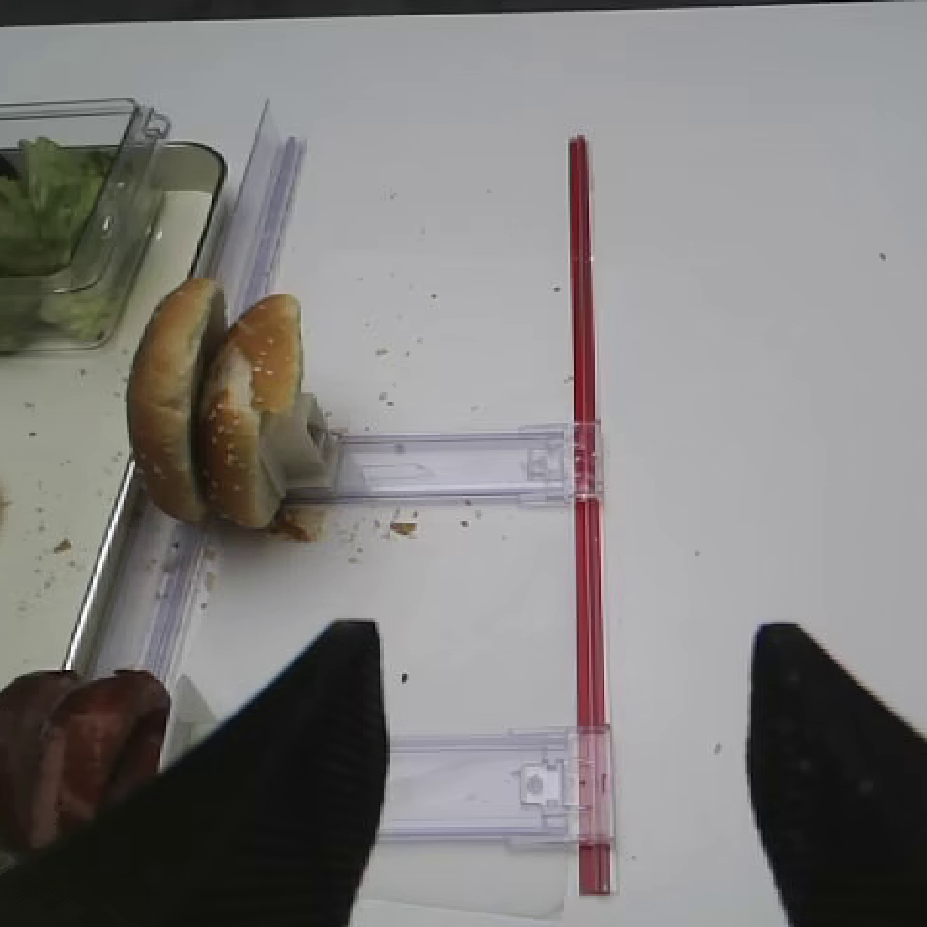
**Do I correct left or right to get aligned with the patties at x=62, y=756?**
left

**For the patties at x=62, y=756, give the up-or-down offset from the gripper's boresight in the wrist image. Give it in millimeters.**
111 millimetres down

